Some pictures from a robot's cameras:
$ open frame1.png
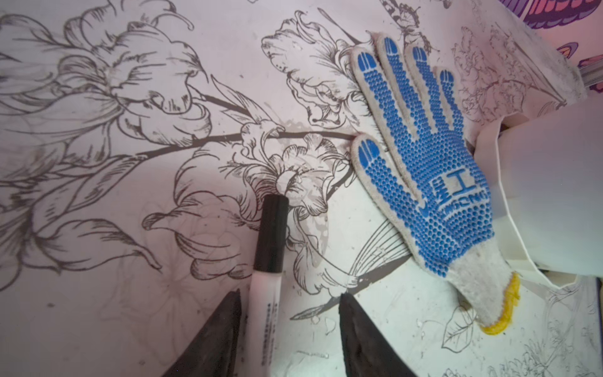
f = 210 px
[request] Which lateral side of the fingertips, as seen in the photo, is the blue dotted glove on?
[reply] right
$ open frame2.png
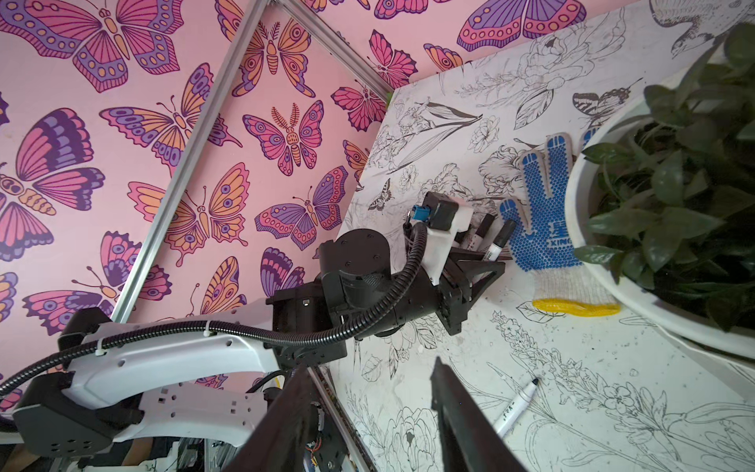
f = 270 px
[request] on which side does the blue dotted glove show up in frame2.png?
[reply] right
